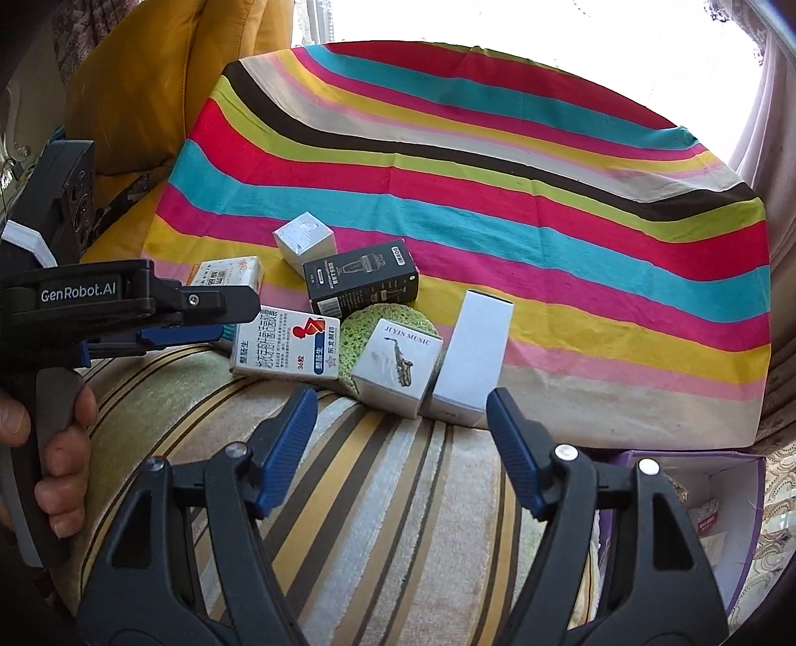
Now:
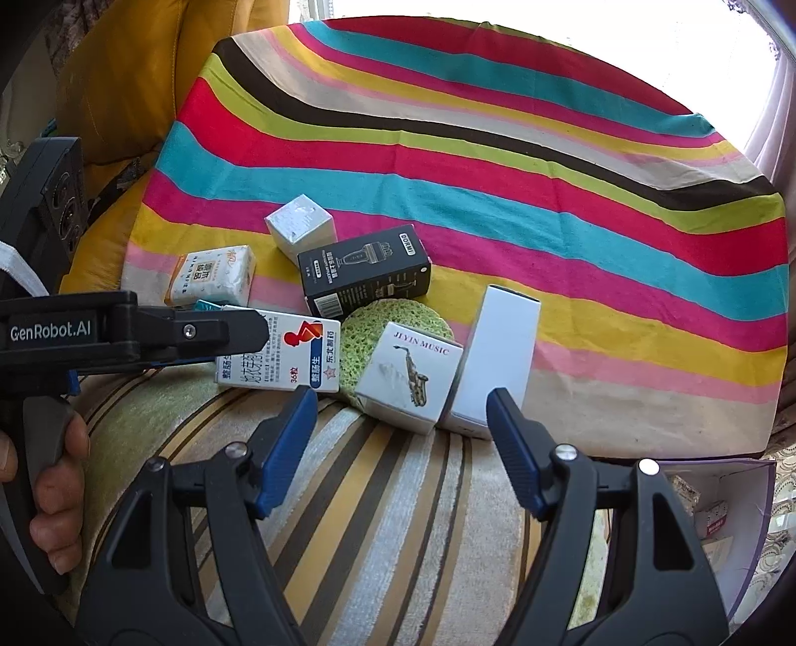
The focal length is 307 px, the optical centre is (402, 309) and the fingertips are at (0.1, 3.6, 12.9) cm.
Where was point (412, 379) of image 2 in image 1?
[399, 364]
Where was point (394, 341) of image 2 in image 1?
[385, 334]
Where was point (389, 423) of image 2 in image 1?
[380, 408]
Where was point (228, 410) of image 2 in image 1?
[239, 395]
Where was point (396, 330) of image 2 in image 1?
[386, 325]
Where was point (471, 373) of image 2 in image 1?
[451, 363]
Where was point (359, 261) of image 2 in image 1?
[357, 270]
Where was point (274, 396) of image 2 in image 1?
[283, 384]
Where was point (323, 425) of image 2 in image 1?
[322, 409]
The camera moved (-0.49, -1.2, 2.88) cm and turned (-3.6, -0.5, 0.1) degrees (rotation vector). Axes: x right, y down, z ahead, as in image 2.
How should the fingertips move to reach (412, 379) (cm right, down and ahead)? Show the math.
Same point in image 1: (399, 364)
Lens distortion: small
Corrected for the turn = (399, 364) rotated by (3.6, 0.5, -0.1) degrees = (402, 344)
Disparity in y = 344 - 379 = -35 px
Pixels from centre = 344 - 309 = 35 px
Depth = (focal length * move down - pixels from centre * move ahead) / disparity = (307 * (-1.2) - 35 * 2.88) / (-35) = (-368.4 - 100.8) / (-35) = -469.2 / (-35) = 13.4 cm
Right of the camera = (x - centre x) * depth / focal length = (412 - 402) * 13.4 / 307 = 0.4 cm
Down from the camera = (y - centre y) * depth / focal length = (379 - 309) * 13.4 / 307 = 3.1 cm
From the fingertips = (right, down, depth) - fingertips = (0.4, 3.1, 13.4) - (0.1, 3.6, 12.9) = (0.3, -0.5, 0.5) cm
Between the fingers? maybe
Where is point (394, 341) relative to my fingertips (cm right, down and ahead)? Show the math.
Same point in image 1: (385, 334)
Lens distortion: small
Corrected for the turn = (385, 334) rotated by (3.6, 0.5, -0.1) degrees = (388, 315)
Disparity in y = 315 - 341 = -26 px
Pixels from centre = 315 - 309 = 6 px
Depth = (focal length * move down - pixels from centre * move ahead) / disparity = (307 * (-1.2) - 6 * 2.88) / (-26) = (-368.4 - 17.28) / (-26) = -385.68 / (-26) = 14.8 cm
Right of the camera = (x - centre x) * depth / focal length = (394 - 402) * 14.8 / 307 = -0.4 cm
Down from the camera = (y - centre y) * depth / focal length = (341 - 309) * 14.8 / 307 = 1.5 cm
From the fingertips = (right, down, depth) - fingertips = (-0.4, 1.5, 14.8) - (0.1, 3.6, 12.9) = (-0.5, -2.1, 1.9) cm
Between the fingers? no
